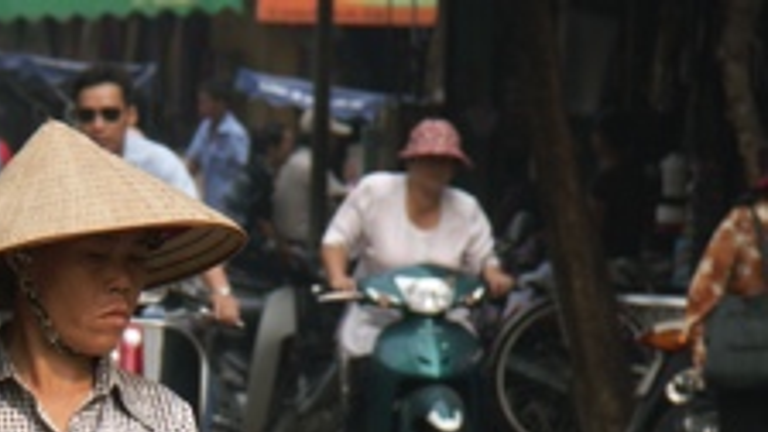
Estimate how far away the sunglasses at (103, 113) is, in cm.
2526.5
